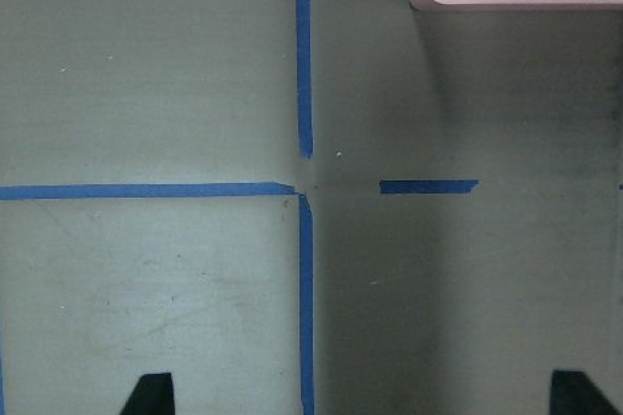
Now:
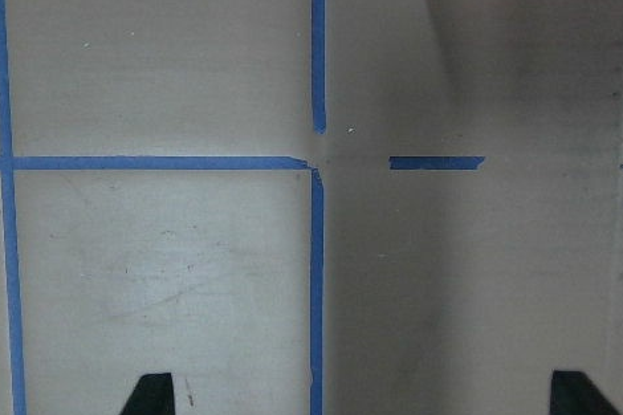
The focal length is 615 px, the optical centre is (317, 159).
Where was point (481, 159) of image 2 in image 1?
[475, 182]
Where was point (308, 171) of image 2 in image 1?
[295, 197]
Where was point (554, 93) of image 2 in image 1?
[549, 113]
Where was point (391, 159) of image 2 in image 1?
[382, 183]
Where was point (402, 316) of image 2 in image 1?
[395, 345]
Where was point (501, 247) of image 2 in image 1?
[497, 272]
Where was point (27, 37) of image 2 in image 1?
[1, 63]
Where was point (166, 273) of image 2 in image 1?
[150, 305]
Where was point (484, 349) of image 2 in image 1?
[481, 378]
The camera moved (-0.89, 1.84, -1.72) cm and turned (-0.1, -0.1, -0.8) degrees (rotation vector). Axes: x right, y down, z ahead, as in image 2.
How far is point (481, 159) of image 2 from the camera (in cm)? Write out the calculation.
Same point in image 1: (475, 182)
Lens distortion: small
With the camera's turn undone = (475, 182) rotated by (0.1, 0.1, 0.8) degrees = (476, 183)
Parallax in y = 183 - 159 = 24 px
Pixels from centre = 183 - 159 = 24 px
Depth = (focal length × move down - pixels from centre × move ahead) / parallax = (615 × 1.84 - 24 × (-1.72)) / 24 = (1131.6 - (-41.28)) / 24 = 1172.88 / 24 = 48.9 cm
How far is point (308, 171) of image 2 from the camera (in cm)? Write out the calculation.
Same point in image 1: (295, 197)
Lens distortion: small
With the camera's turn undone = (295, 197) rotated by (0.1, 0.1, 0.8) degrees = (296, 196)
Parallax in y = 196 - 171 = 25 px
Pixels from centre = 196 - 159 = 37 px
Depth = (focal length × move down - pixels from centre × move ahead) / parallax = (615 × 1.84 - 37 × (-1.72)) / 25 = (1131.6 - (-63.64)) / 25 = 1195.24 / 25 = 47.8 cm
